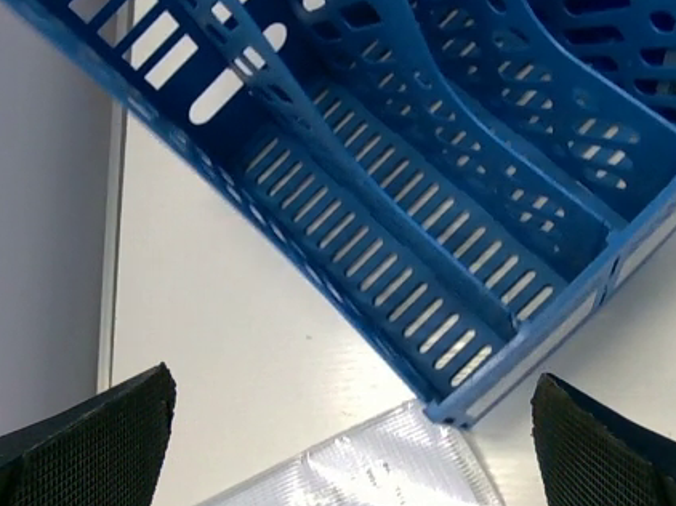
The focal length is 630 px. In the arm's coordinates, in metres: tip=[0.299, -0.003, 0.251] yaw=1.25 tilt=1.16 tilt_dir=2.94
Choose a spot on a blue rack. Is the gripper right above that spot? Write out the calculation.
Blue rack: at (399, 143)
Spot straight below the gripper: (439, 422)
Offset right in the image ≈ -0.042 m
Offset up in the image ≈ 0.195 m
Image right, in the arm's axes = (cos(yaw), sin(yaw)) = (cos(1.25), sin(1.25)) = (0.315, 0.949)
Image up, in the arm's axes = (-sin(yaw), cos(yaw)) = (-0.949, 0.315)
Move = offset right × image right + offset up × image up = -0.042 × (0.315, 0.949) + 0.195 × (-0.949, 0.315) = (-0.198, 0.022) m
Goal = tip + move = (0.299, -0.003) + (-0.198, 0.022) = (0.101, 0.019) m
Length of the move = √((-0.198)² + 0.022²) = 0.199 m
Lined up (within 0.02 m)? 0.199 ≥ 0.02, so no
